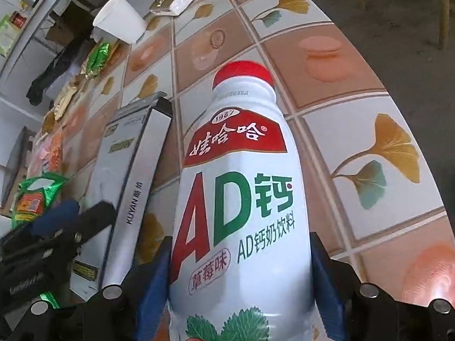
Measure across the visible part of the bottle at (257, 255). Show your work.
Actual span: about 5.8 cm
Endpoints: (170, 255), (311, 255)
Apparent span = 311 - 170 = 141 px
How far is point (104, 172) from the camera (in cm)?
22.5
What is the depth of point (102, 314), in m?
0.066
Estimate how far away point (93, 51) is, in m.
0.447
